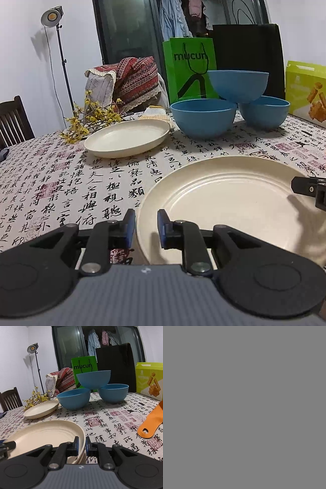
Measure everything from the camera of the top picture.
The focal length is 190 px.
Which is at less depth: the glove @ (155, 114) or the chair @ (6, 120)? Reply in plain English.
Of the glove @ (155, 114) and the chair @ (6, 120), nearest the camera position is the glove.
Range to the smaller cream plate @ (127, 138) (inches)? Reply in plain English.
From the lens, the smaller cream plate @ (127, 138) is about 18.6 inches away.
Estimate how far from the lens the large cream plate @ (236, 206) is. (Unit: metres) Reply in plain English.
Looking through the camera, the large cream plate @ (236, 206) is about 0.203 metres away.
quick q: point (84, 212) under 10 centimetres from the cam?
No
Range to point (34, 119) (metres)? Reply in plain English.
Point (34, 119) lies at roughly 1.234 metres from the camera.
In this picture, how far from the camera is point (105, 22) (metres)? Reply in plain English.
Measured from the camera, point (105, 22) is 1.591 metres away.
